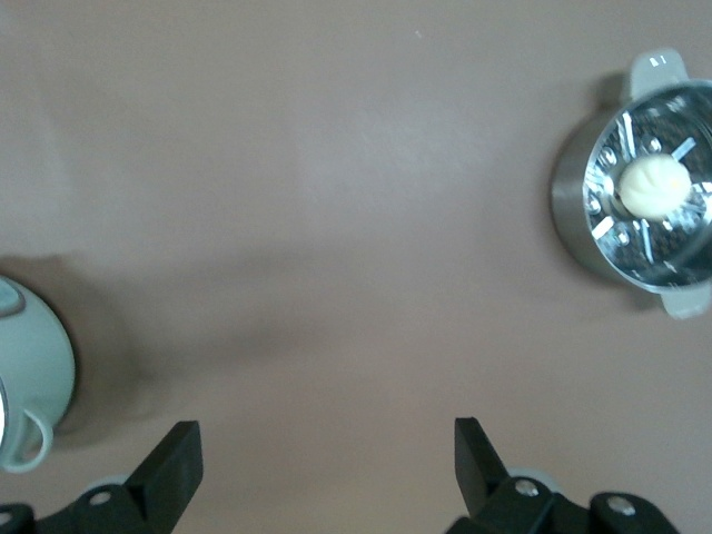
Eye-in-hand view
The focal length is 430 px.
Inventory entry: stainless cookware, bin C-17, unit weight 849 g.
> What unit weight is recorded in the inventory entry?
849 g
> how about the surface at column 159, row 453, is it farther than 160 millimetres from the camera
No.
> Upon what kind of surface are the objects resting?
A smooth, plain beige-grey surface
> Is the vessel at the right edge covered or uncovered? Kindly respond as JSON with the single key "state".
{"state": "uncovered"}
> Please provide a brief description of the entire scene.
A shiny metal pot with two pale handles and a rounded white item inside is at the right edge, while a pale green vessel with a loop handle is partly visible at the left edge. Two black gripper fingers extend into view from the bottom. The area between the objects is largely bare.
> If I'm looking through this camera, how far away is the pot at column 28, row 385 in mm? Roughly is fine. Write numbers in words.
Four hundred fifty-one millimetres.
> How far is the surface at column 451, row 407 from where the picture was taken in mm? Roughly is fine. Write numbers in words.
Five hundred ninety-two millimetres.
